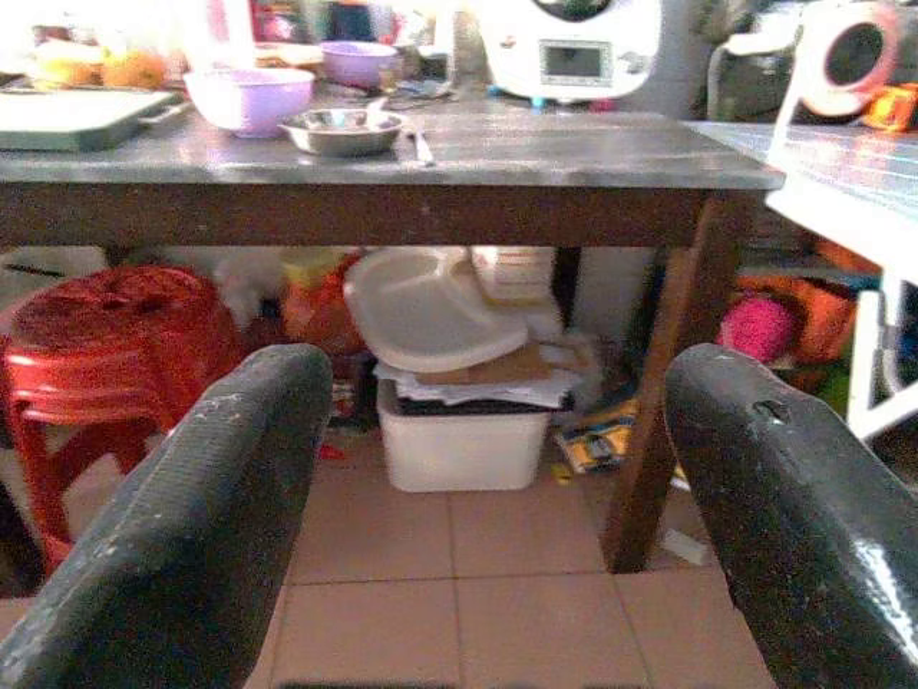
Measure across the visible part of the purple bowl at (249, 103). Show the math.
Actual span: about 12.2 cm
Opposite edges: (195, 103), (307, 103)
Span in pixels = 307 - 195 = 112 px
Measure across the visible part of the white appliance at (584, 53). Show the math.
Actual span: about 27.6 cm
Opposite edges: (486, 53), (657, 53)
Span in pixels = 657 - 486 = 171 px
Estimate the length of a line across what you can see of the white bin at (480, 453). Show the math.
Actual span: about 30.9 cm
Opposite edges: (383, 433), (536, 465)
Span in pixels = sqrt((536 - 383)^2 + (465 - 433)^2) = 156 px
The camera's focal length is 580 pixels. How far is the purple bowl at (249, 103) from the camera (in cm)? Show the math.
Depth = focal length * actual span / span in pixels = 580 * 12.2 / 112 = 63.2 cm
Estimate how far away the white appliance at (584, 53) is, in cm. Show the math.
Depth = focal length * actual span / span in pixels = 580 * 27.6 / 171 = 93.6 cm
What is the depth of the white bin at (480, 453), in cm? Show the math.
Depth = focal length * actual span / span in pixels = 580 * 30.9 / 156 = 114.9 cm
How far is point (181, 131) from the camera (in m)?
0.701
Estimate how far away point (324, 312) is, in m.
1.205
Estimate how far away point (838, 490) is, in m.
0.061
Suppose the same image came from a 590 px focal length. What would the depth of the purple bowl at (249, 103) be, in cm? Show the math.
Depth = focal length * actual span / span in pixels = 590 * 12.2 / 112 = 64.3 cm
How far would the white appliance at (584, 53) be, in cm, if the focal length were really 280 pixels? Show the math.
Depth = focal length * actual span / span in pixels = 280 * 27.6 / 171 = 45.2 cm
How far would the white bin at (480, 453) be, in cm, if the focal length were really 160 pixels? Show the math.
Depth = focal length * actual span / span in pixels = 160 * 30.9 / 156 = 31.7 cm
